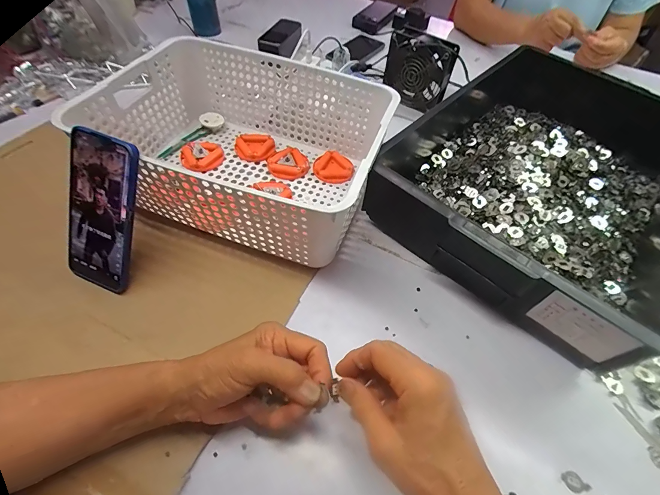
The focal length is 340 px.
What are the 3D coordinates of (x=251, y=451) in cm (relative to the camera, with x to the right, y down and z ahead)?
(-7.1, 18.5, 30.5)

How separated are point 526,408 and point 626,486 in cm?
9.4

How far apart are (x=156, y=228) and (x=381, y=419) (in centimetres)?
36.4

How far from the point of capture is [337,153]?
0.549 m

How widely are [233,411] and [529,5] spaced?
115.2cm

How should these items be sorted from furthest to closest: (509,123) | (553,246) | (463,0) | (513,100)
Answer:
(463,0) > (513,100) > (509,123) > (553,246)

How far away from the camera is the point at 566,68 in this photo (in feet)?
2.138

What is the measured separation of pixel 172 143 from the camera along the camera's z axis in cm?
54.6

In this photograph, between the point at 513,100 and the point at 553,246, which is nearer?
the point at 553,246

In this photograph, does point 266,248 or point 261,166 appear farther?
point 261,166

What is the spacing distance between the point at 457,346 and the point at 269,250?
0.249 meters

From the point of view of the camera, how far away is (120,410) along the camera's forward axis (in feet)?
0.866

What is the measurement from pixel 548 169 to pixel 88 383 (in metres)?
0.600

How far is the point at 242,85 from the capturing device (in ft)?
1.779

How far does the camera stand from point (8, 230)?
1.380ft

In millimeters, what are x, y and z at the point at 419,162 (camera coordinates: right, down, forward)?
(143, -136, 539)

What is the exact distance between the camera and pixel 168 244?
426mm

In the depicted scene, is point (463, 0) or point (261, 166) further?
point (463, 0)

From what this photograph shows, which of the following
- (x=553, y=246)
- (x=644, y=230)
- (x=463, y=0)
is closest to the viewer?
(x=553, y=246)

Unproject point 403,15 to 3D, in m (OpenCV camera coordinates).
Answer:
(0.200, -0.631, 0.917)

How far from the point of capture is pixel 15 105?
1.791 ft

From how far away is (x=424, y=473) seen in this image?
0.670ft

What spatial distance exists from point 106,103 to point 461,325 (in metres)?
0.516
